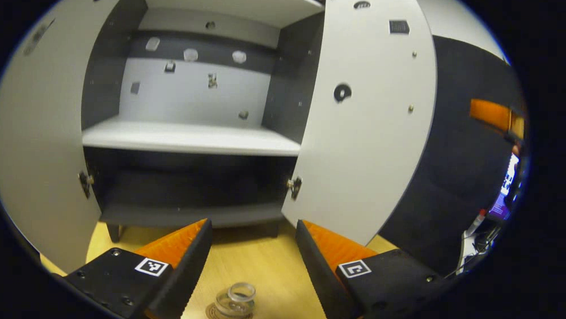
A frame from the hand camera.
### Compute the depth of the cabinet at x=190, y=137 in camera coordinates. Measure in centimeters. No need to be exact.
31 cm.

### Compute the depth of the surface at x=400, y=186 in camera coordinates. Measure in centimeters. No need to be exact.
21 cm.

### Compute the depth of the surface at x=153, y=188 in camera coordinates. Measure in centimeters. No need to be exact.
36 cm.

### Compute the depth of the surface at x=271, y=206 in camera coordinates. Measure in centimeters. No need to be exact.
44 cm.

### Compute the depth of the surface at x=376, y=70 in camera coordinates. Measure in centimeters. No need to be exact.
23 cm.

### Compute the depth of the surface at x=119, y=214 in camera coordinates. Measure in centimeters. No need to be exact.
24 cm.

